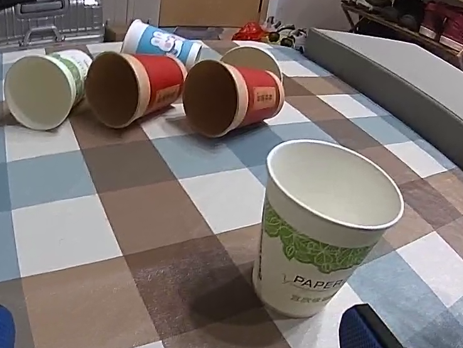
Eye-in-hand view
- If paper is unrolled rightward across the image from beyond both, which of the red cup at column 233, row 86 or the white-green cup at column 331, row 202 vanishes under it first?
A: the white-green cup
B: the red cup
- B
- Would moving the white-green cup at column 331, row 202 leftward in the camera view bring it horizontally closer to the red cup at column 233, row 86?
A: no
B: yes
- B
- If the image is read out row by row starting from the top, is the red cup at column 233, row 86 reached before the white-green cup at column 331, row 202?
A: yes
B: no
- A
